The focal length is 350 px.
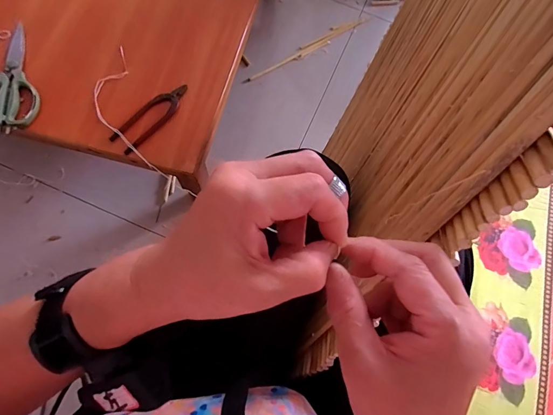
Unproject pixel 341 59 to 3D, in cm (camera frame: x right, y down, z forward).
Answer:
(17.3, -39.5, 92.8)

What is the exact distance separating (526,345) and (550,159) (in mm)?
707

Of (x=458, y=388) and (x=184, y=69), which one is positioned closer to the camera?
(x=458, y=388)

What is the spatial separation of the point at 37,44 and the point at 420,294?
754 millimetres

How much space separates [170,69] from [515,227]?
81.1cm

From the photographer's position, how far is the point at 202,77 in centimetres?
62.2

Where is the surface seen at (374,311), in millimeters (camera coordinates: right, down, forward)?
(62, 65, 219)

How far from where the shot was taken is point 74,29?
2.076ft

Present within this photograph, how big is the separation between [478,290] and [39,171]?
3.304ft

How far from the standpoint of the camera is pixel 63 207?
777 mm

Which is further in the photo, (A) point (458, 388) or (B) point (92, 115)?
(B) point (92, 115)

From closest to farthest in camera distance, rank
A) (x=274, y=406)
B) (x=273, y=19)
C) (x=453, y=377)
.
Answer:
1. (x=453, y=377)
2. (x=274, y=406)
3. (x=273, y=19)

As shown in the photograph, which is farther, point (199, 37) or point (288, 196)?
point (199, 37)

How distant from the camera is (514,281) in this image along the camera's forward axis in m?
0.744

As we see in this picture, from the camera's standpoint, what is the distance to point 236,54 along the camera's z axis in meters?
0.644

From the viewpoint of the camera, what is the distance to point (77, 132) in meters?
0.577

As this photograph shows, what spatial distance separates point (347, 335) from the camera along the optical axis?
180mm

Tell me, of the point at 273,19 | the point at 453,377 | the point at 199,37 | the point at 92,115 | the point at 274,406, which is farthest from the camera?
the point at 273,19

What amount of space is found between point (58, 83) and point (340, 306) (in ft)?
2.124

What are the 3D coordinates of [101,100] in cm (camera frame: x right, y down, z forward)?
(-29.9, -18.3, 59.3)

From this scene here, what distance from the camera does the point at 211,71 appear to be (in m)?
0.625

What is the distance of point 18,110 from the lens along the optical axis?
0.574 m

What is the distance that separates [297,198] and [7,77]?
0.661 meters
